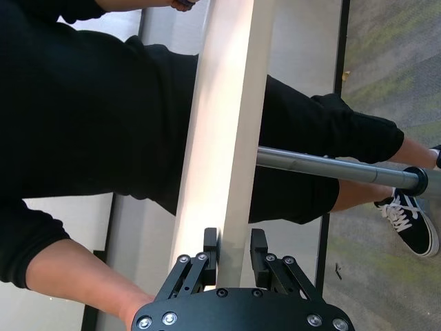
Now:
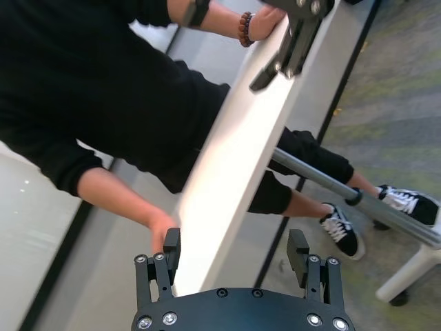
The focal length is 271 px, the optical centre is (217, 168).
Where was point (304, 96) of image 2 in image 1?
[302, 72]
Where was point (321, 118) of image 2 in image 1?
[330, 89]
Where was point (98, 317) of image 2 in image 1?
out of view
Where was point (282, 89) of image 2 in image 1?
[238, 61]
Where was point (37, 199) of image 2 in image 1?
hidden
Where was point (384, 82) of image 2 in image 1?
[391, 22]
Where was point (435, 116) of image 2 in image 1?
out of view
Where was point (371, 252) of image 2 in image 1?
out of view
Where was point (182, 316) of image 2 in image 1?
on the gripper
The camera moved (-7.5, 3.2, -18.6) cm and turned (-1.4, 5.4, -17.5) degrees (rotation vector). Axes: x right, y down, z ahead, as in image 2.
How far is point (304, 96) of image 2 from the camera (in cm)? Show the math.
Same point in image 1: (302, 72)
Lens distortion: small
With the camera's turn undone = (302, 72) rotated by (1.4, -5.4, 17.5) degrees = (301, 93)
Parallax in x = 301 − 304 = -3 px, too small to triangulate
Depth ≈ 155.3 cm
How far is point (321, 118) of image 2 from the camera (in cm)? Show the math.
Same point in image 1: (330, 89)
Lens distortion: small
With the camera's turn undone = (330, 89) rotated by (1.4, -5.4, 17.5) degrees = (321, 118)
Parallax in x = 321 − 321 = 0 px, too small to triangulate
Depth ≈ 159.5 cm
